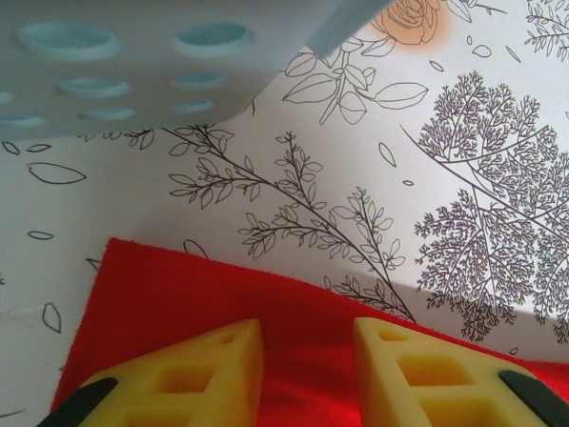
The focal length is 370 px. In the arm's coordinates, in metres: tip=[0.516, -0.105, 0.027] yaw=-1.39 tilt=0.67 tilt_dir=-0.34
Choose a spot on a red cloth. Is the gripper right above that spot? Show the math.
Red cloth: at (163, 294)
Going straight down, the gripper lands at: (304, 333)
Offset right in the picture ≈ -0.035 m
Offset up in the picture ≈ 0.011 m
Picture right, in the arm's axes = (cos(yaw), sin(yaw)) = (cos(-1.39), sin(-1.39)) = (0.180, -0.984)
Picture up, in the arm's axes = (-sin(yaw), cos(yaw)) = (0.984, 0.180)
Move = offset right × picture right + offset up × picture up = -0.035 × (0.180, -0.984) + 0.011 × (0.984, 0.180) = (0.005, 0.036) m
Goal = tip + move = (0.516, -0.105) + (0.005, 0.036) = (0.521, -0.069) m
Distance to move = √(0.005² + 0.036²) = 0.036 m
Lined up (within 0.02 m)? 0.036 ≥ 0.02, so no
